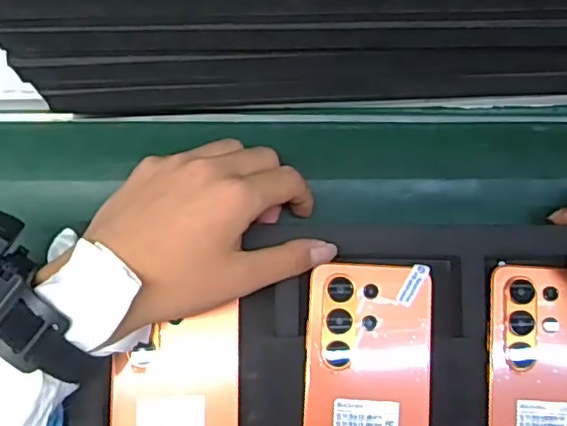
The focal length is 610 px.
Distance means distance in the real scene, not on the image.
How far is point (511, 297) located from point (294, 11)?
220 millimetres

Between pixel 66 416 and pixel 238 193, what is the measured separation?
168mm

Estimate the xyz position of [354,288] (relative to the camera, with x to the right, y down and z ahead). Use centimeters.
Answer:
(4.5, 4.8, 38.3)

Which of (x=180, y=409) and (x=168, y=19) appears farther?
(x=180, y=409)

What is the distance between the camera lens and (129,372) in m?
0.366

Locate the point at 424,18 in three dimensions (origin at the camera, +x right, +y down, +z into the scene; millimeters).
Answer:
(71, -97, 320)

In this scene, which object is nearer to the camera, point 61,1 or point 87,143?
point 61,1

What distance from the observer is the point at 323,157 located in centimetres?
41.8

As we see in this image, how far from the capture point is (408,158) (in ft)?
1.394

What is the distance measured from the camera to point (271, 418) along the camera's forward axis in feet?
1.205

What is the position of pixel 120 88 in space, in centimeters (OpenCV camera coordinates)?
(-9.7, -7.3, 37.2)

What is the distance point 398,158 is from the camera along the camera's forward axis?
0.424 metres

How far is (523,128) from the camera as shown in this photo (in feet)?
1.418

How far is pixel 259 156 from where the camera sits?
37.6cm

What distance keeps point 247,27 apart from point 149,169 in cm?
9.8

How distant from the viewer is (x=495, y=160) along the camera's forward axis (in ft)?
1.392

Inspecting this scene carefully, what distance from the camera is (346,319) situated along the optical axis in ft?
1.240

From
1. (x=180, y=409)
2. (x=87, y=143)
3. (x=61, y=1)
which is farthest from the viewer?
(x=87, y=143)

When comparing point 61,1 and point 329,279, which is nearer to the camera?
point 61,1

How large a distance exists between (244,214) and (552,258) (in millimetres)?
198

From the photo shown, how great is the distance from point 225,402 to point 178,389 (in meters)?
0.030

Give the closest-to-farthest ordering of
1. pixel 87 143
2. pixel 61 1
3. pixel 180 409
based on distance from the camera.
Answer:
pixel 61 1 < pixel 180 409 < pixel 87 143

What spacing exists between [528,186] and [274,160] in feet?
0.597
